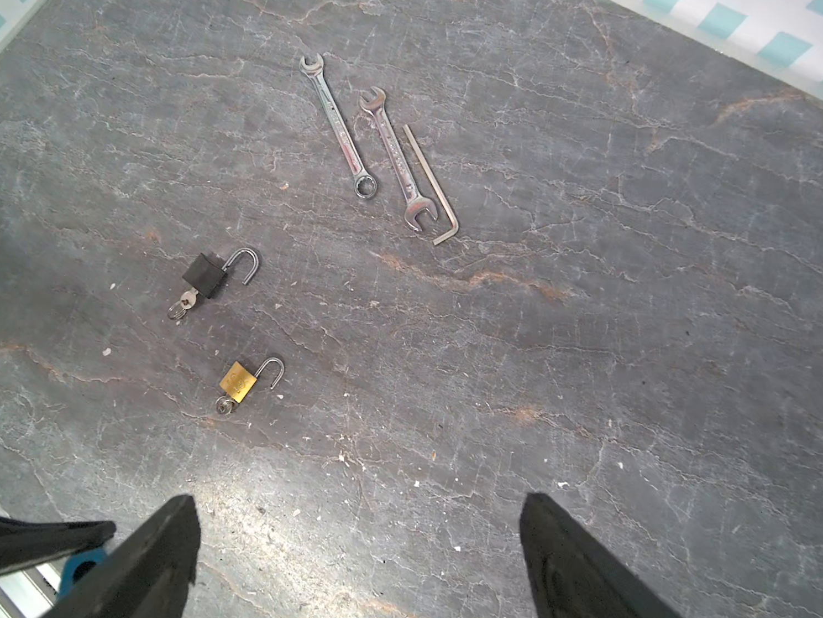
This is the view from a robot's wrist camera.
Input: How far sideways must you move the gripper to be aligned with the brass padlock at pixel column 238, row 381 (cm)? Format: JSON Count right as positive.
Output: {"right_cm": -10.3}
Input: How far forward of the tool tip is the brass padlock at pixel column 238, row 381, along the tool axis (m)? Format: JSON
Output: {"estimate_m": 0.202}
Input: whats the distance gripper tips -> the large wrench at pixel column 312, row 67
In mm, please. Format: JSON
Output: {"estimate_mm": 408}
